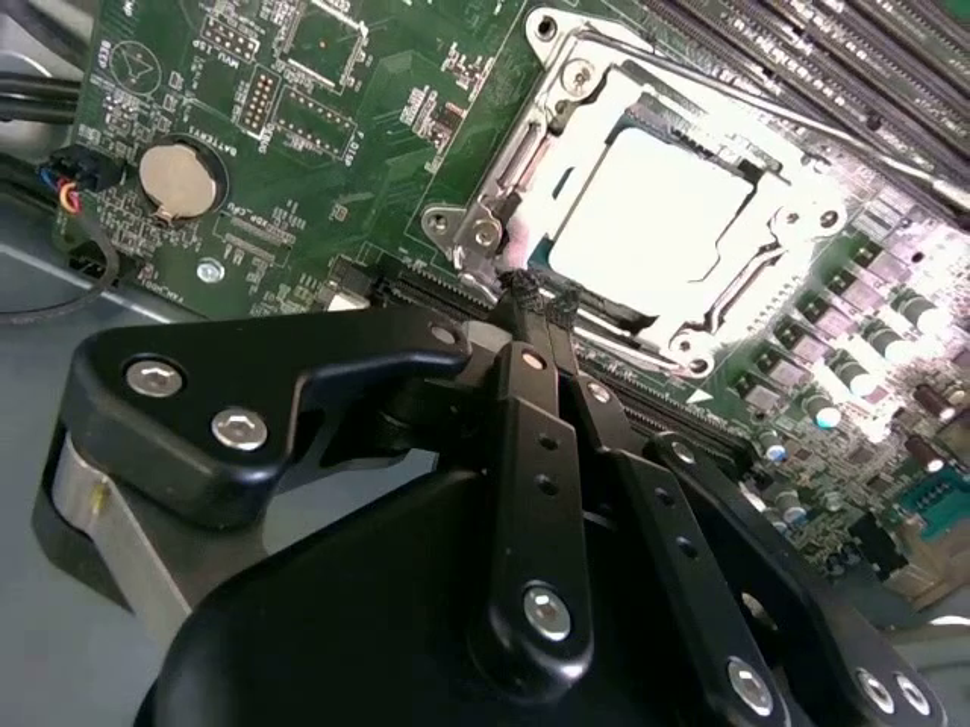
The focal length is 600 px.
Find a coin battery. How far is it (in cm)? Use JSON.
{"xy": [182, 174], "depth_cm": 15.7}
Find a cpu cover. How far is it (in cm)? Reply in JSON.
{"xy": [499, 168], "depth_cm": 15.7}
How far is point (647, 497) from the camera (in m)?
0.090
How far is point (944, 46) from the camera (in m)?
0.143
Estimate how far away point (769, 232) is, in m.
0.167
